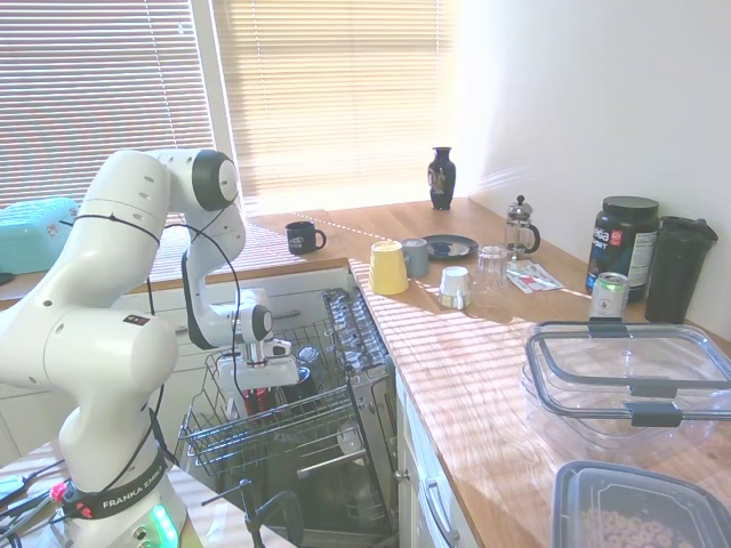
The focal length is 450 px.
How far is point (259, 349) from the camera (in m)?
1.104
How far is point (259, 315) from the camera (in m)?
1.022
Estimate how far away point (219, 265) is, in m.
0.914
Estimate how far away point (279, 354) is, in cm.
112.7
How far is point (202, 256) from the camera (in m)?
0.897
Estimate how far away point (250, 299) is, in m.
1.060
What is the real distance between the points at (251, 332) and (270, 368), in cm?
16.2
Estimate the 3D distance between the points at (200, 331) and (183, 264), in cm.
16.7
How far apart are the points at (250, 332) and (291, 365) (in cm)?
17.1
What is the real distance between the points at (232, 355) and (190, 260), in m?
0.323
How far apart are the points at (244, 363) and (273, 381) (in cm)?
8.6
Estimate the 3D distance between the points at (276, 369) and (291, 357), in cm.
4.9
